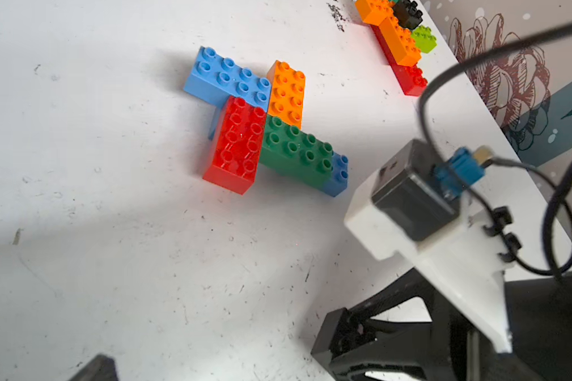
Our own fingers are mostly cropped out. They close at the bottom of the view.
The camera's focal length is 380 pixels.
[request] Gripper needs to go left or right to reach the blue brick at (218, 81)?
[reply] left
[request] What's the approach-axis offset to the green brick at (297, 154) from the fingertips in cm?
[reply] 20.7
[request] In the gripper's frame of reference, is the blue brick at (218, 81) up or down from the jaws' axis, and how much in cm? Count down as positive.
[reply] -0.4
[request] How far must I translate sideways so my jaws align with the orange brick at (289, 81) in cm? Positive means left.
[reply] +0.9
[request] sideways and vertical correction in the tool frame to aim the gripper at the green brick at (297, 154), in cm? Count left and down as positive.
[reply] [+0.2, +4.8]
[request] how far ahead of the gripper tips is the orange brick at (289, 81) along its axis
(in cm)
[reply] 26.6
